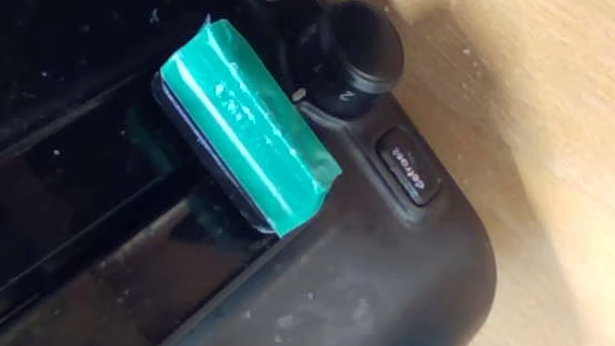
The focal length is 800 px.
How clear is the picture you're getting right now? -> It's somewhat soft and blurry, though the main shapes are easy to make out.
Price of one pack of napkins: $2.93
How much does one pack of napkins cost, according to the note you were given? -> One pack of napkins costs $2.93.
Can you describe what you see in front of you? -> I see the corner of a black appliance with long openings in its top, a round knob and a button with lettering on it. A shiny green block-like object is resting on the appliance beside the knob. Part of a light brown surface shows around the appliance.
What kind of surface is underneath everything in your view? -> It's a light brown surface that looks like wood.
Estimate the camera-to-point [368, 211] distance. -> approximately 213 millimeters
